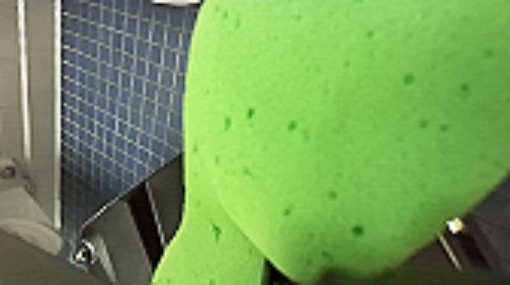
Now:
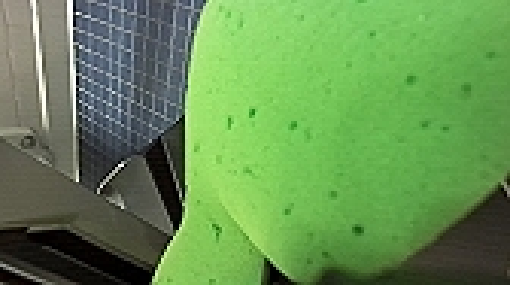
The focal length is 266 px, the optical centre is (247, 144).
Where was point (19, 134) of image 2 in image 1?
[1, 165]
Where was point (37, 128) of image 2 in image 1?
[19, 159]
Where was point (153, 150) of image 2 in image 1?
[135, 195]
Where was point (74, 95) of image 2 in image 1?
[59, 125]
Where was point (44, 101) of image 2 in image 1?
[27, 132]
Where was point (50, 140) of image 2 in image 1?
[31, 170]
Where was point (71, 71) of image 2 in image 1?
[57, 101]
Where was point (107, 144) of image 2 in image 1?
[91, 174]
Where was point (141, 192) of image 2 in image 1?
[122, 237]
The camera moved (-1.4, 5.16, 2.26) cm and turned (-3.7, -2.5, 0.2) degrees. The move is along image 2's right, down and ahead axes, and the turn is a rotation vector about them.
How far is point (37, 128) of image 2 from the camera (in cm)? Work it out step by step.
In image 1: (19, 159)
Lens distortion: small
With the camera's turn undone = (19, 159) rotated by (3.7, 2.5, -0.2) degrees = (39, 142)
Parallax in y = 142 - 128 = 14 px
Pixels from centre = 142 - 144 = -2 px
Depth = (focal length * move down - pixels from centre * move ahead) / parallax = (266 * 5.16 - (-2) * 2.26) / 14 = (1372.56 - (-4.52)) / 14 = 1377.08 / 14 = 98.4 cm
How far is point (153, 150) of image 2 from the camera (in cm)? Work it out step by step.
In image 1: (135, 195)
Lens distortion: small
With the camera's turn undone = (135, 195) rotated by (3.7, 2.5, -0.2) degrees = (150, 177)
Parallax in y = 177 - 150 = 27 px
Pixels from centre = 177 - 144 = 33 px
Depth = (focal length * move down - pixels from centre * move ahead) / parallax = (266 * 5.16 - 33 * 2.26) / 27 = (1372.56 - 74.58) / 27 = 1297.98 / 27 = 48.1 cm
